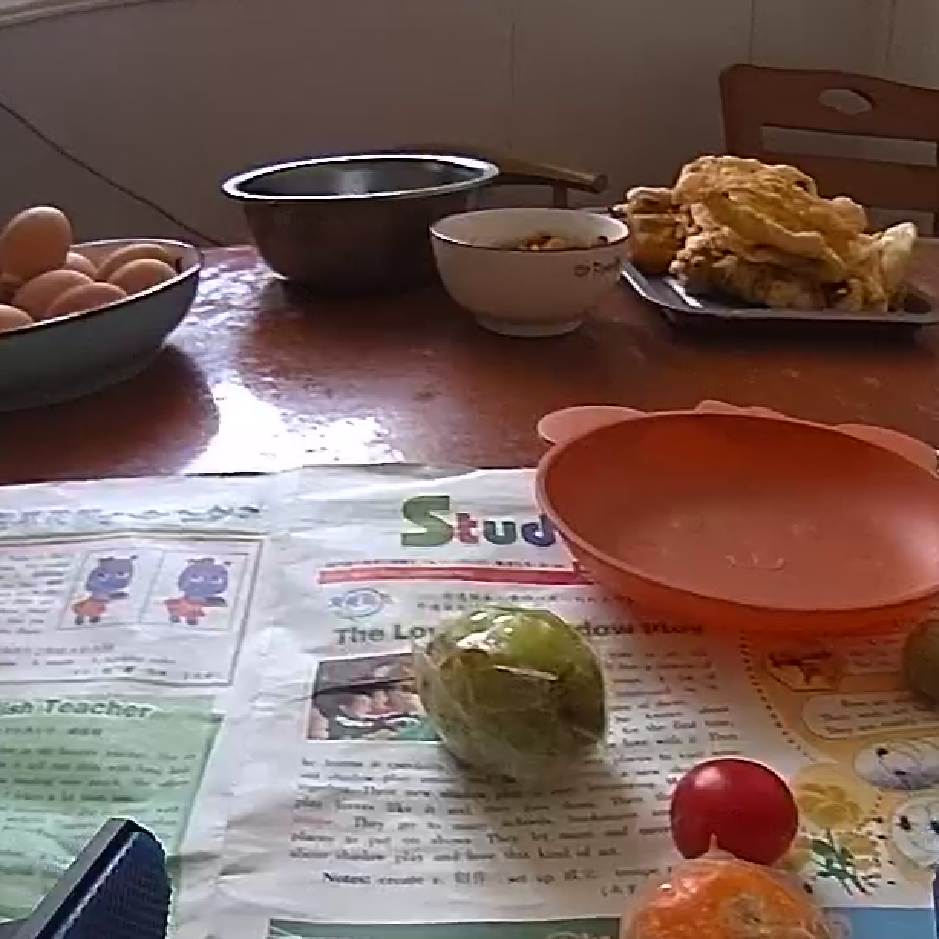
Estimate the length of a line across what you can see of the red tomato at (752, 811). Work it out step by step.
True span ≈ 3.1 cm
Opposite edges: (668, 805), (798, 815)
Span in pixels = √((798 − 668)² + (815 − 805)²) = 130 px
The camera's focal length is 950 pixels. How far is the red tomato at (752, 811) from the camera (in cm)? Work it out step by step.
Distance = focal length × true span ÷ span in pixels = 950 × 3.1 ÷ 130 = 22.7 cm
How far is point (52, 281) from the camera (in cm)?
45.1
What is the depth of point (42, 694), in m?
0.26
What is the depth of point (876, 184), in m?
1.24
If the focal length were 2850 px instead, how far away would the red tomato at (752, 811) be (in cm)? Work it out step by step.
Distance = focal length × true span ÷ span in pixels = 2850 × 3.1 ÷ 130 = 68.0 cm
